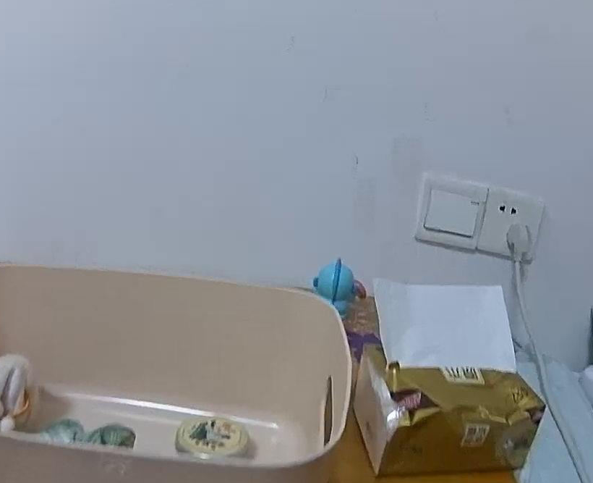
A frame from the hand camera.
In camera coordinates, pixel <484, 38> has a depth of 25.1 inches.
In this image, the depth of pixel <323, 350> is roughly 14.7 inches.
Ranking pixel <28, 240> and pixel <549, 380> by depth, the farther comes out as pixel <28, 240>.
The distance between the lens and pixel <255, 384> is 16.2 inches.
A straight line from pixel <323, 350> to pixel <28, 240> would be 21.5 inches long.
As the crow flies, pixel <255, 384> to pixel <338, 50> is 17.1 inches.
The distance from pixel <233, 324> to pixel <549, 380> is 13.5 inches.
